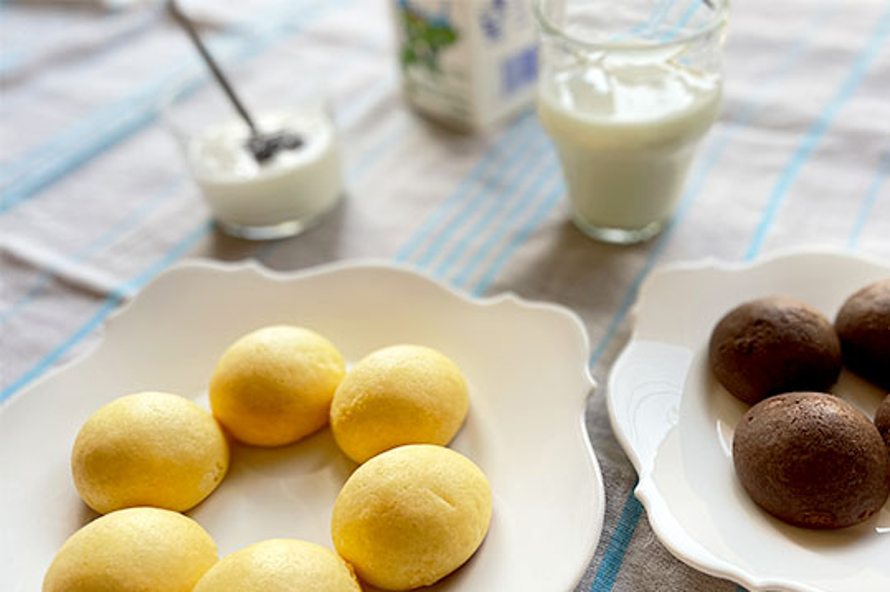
- width of the small glass jar at pixel (250, 178) in cm? A rough figure will do.
- 8 cm
- What's the depth of the small glass jar at pixel (250, 178) in this frame in cm? A rough figure will do.
- 58 cm
